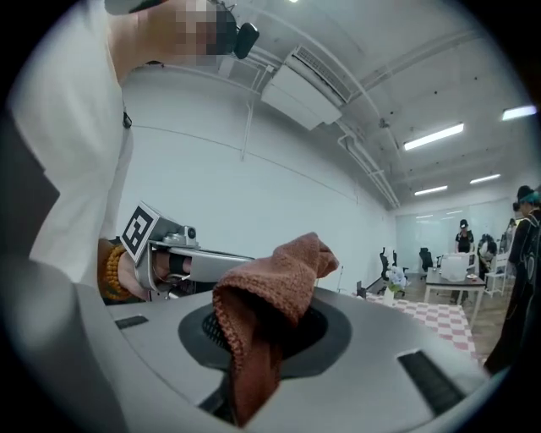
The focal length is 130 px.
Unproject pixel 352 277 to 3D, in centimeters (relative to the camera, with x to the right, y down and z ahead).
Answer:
(157.6, 119.8, 207.0)

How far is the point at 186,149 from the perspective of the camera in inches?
37.06

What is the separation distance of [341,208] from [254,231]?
5.339ft

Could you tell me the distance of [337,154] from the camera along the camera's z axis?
7.011ft

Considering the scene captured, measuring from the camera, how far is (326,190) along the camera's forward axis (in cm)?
182.3

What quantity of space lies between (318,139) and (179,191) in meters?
2.12

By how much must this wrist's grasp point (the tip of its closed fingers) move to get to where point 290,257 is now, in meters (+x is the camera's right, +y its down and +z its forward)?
(0.023, -0.020, -0.009)

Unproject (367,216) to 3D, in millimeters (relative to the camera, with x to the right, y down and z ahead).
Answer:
(2307, 7, 2608)

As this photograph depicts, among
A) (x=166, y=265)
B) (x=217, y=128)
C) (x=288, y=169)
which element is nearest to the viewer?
(x=166, y=265)

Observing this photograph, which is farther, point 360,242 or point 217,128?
point 360,242

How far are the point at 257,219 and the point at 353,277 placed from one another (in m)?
2.31

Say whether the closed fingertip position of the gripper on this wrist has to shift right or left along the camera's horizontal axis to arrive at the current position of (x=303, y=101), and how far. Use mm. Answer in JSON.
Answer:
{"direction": "right", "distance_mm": 384}

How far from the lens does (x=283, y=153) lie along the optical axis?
4.801 feet

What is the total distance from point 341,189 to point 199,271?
2.38 m

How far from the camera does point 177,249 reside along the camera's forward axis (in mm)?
156

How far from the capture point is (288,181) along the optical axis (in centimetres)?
145.7

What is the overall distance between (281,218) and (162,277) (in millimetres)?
1251

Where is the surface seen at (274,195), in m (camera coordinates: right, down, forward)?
(0.042, -0.213, 1.340)

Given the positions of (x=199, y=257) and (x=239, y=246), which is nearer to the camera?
(x=199, y=257)

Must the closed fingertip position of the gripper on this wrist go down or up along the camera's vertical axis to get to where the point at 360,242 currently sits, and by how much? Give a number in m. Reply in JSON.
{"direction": "down", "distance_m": 0.503}

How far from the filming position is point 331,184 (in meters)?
1.91

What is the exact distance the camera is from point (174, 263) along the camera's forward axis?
15.4cm

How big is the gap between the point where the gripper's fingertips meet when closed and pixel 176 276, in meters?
0.14

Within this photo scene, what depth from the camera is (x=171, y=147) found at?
87.4 cm

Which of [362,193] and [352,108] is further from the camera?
[362,193]

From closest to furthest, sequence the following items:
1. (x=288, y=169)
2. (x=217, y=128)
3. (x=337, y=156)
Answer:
(x=217, y=128) → (x=288, y=169) → (x=337, y=156)

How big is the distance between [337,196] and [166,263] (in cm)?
226.0
